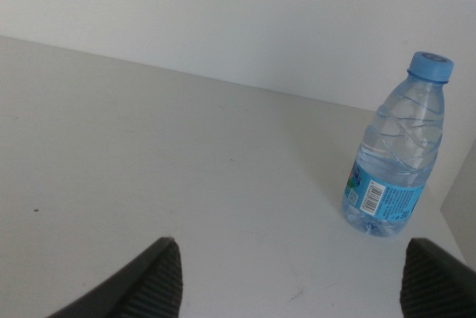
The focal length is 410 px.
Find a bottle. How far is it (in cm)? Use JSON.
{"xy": [394, 163], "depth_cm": 35.2}
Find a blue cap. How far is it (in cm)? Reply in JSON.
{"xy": [430, 66], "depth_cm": 31.7}
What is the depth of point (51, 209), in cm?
34.0
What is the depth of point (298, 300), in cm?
31.3
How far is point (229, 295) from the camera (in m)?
0.304
